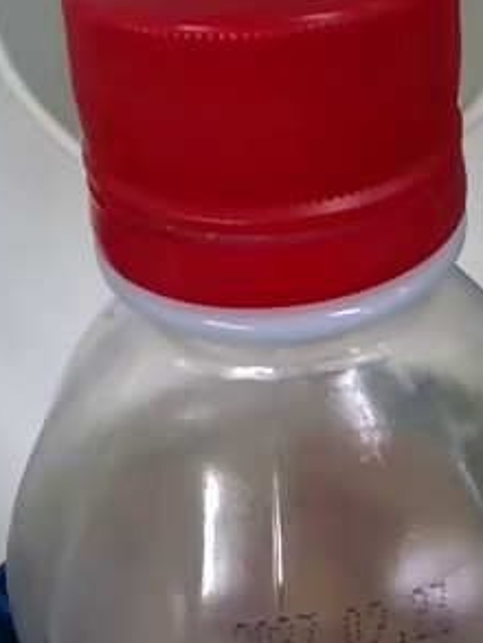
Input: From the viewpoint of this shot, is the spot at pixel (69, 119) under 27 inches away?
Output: yep
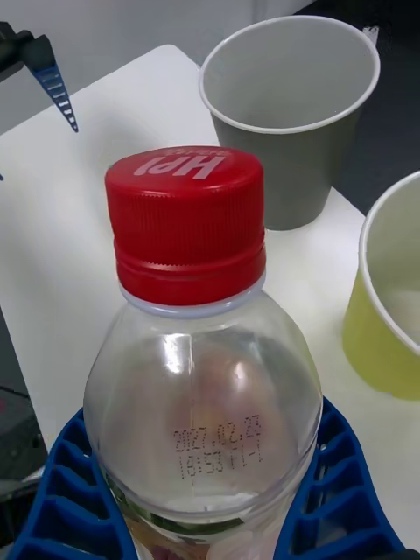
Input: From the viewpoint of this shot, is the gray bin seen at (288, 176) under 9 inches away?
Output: nope
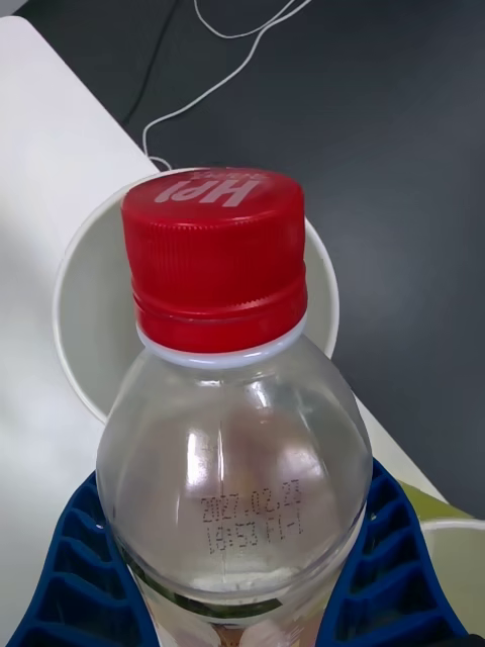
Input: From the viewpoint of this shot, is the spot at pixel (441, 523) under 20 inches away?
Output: yep
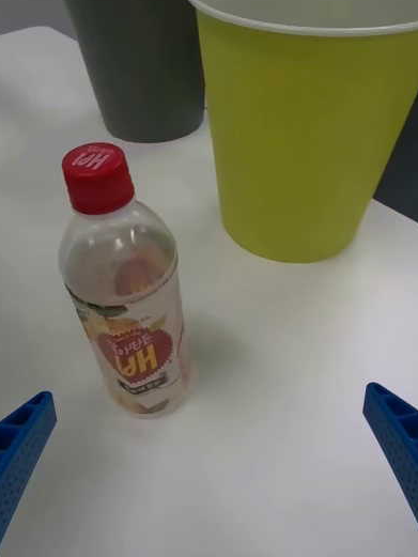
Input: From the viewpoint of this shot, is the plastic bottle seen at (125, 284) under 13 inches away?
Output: yep
